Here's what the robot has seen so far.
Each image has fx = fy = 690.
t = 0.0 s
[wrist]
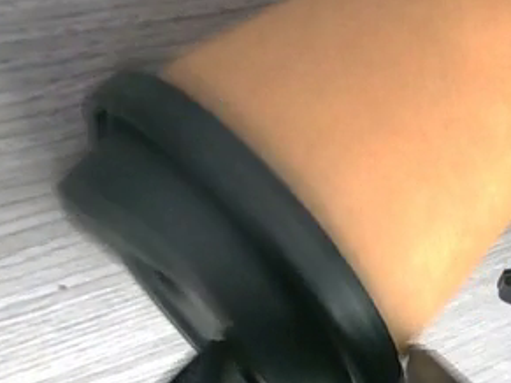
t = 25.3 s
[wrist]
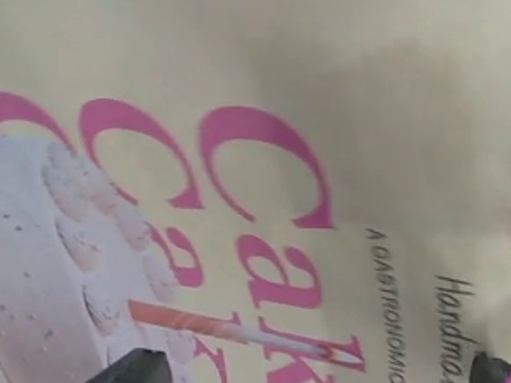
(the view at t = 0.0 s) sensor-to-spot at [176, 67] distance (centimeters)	13.3
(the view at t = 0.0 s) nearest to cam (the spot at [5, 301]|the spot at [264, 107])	spot at [264, 107]
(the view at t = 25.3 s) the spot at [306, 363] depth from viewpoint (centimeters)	15.9
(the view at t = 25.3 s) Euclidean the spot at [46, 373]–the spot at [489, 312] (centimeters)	15.5
